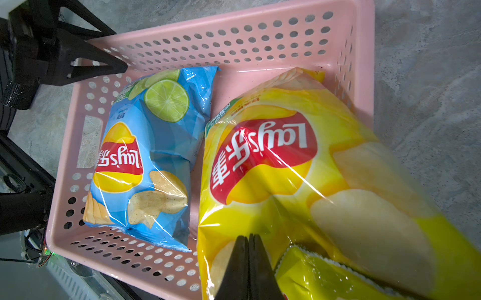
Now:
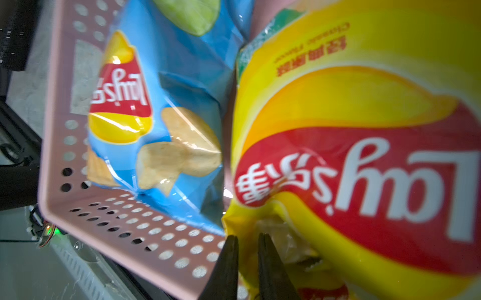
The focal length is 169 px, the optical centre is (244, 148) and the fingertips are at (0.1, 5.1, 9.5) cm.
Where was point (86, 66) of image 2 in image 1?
[89, 126]
